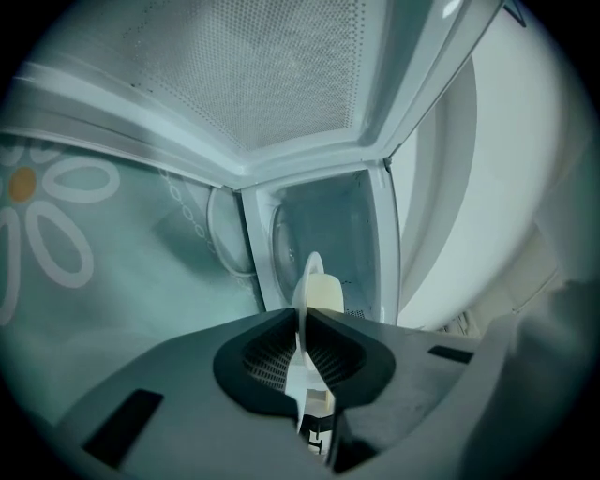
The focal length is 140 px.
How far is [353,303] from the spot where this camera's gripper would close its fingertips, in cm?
27.8

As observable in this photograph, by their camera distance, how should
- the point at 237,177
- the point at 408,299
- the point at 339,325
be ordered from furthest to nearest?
the point at 408,299 > the point at 237,177 > the point at 339,325

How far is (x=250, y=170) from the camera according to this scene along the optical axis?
17.0cm

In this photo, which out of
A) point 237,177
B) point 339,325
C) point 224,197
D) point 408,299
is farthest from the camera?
point 408,299

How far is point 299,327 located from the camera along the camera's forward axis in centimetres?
10.1

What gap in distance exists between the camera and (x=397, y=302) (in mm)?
203

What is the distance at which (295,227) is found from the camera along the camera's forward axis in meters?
0.463

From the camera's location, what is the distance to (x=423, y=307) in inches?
39.57

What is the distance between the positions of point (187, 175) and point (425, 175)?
2.636ft

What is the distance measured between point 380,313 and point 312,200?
0.361 meters

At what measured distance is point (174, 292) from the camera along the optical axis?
114 mm

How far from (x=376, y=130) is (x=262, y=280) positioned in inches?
10.69

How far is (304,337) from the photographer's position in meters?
0.099

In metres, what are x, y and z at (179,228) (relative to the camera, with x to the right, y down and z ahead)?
(-0.134, -0.013, 0.131)

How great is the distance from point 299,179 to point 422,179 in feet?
2.121

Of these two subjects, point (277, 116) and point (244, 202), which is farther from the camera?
point (244, 202)

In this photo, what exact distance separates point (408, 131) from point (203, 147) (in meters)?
0.202

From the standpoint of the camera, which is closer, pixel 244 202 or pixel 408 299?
pixel 244 202

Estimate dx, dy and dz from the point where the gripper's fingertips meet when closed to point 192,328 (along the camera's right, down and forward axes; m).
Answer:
(-0.129, 0.048, 0.013)

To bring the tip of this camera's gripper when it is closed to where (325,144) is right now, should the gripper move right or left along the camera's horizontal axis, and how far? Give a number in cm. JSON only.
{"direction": "right", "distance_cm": 2.3}

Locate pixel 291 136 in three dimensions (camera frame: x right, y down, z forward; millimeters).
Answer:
(-8, -108, 128)

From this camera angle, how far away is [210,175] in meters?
0.151

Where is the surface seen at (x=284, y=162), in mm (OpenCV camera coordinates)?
(-18, -97, 164)

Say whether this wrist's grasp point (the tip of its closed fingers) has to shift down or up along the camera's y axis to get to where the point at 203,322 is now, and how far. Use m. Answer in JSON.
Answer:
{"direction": "down", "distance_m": 0.049}

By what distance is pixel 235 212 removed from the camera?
9.45 inches

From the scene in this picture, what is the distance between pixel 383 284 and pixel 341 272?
25.9cm
